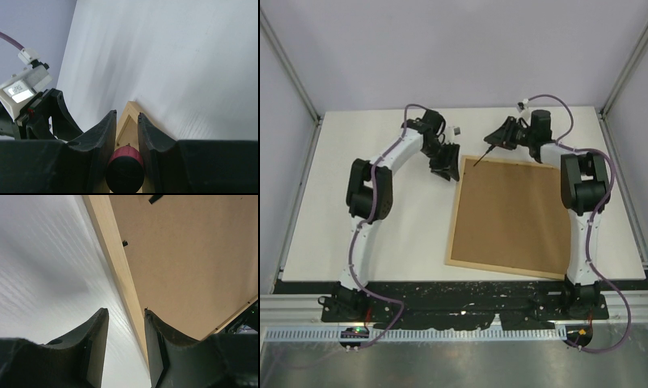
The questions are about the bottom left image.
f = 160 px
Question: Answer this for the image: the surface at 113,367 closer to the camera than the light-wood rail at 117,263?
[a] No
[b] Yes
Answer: [a] No

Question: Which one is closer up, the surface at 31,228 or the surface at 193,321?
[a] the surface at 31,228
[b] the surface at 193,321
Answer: [a] the surface at 31,228

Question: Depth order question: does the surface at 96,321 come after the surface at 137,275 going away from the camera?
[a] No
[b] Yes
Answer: [a] No

